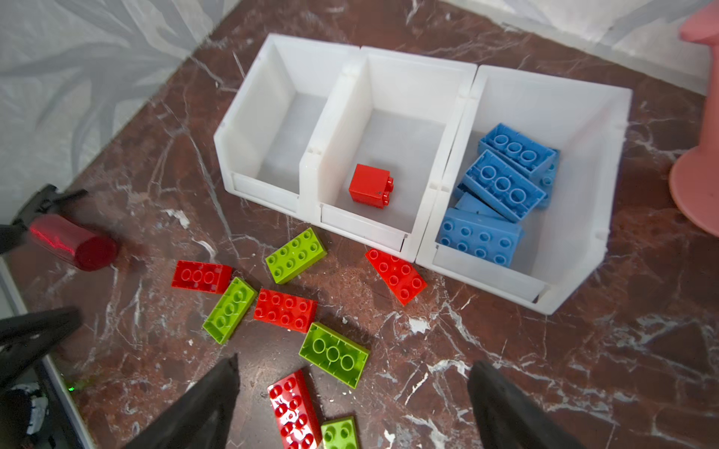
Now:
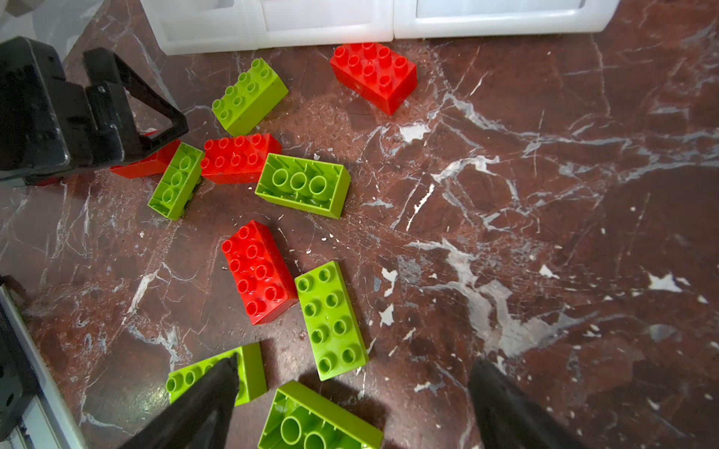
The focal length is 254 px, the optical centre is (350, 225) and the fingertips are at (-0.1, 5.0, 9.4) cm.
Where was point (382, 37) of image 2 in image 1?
[407, 260]
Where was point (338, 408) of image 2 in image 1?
out of view
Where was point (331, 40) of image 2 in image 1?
[369, 244]
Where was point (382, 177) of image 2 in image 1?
[392, 355]
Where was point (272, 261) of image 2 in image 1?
[306, 413]
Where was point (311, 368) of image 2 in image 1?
out of view
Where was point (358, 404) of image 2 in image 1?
out of view
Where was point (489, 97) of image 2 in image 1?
[473, 316]
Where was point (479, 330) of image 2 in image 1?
out of view
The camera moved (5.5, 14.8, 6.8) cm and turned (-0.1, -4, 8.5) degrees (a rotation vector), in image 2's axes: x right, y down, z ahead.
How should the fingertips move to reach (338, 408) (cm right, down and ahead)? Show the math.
In image 1: out of view, so can't triangulate
Estimated depth ≈ 15.2 cm
Right of the camera ≈ -0.7 cm
Down from the camera ≈ 10.3 cm
From the fingertips = (right, down, depth) - fingertips = (-0.7, 10.3, 15.2) - (-0.1, 5.0, 9.4) = (-0.6, 5.3, 5.8) cm
Is that point where the fingertips would close? no
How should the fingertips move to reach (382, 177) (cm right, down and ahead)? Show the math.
In image 1: (392, 355)
Lens distortion: small, but non-square pixels can throw off triangulation
Estimated depth ≈ 18.7 cm
Right of the camera ≈ 2.4 cm
Down from the camera ≈ -3.3 cm
From the fingertips = (right, down, depth) - fingertips = (2.4, -3.3, 18.7) - (-0.1, 5.0, 9.4) = (2.5, -8.3, 9.3) cm
Is that point where the fingertips would close? no
